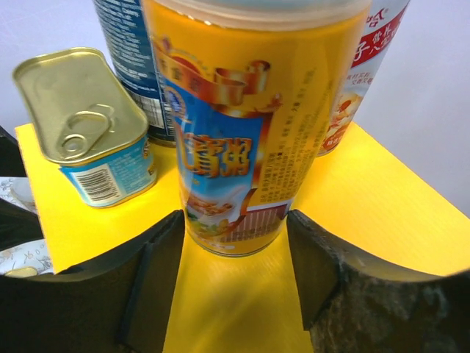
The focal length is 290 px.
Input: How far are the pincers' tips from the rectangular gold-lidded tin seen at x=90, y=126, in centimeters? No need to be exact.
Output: 9 centimeters.
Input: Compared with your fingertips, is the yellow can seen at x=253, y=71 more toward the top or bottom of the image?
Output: Top.
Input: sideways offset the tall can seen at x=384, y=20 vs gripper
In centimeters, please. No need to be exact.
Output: Right by 7 centimeters.
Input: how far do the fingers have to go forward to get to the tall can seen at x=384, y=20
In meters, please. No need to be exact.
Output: 0.07 meters.
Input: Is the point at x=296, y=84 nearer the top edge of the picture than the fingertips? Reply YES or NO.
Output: YES.
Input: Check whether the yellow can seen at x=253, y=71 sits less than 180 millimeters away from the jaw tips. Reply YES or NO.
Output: YES.
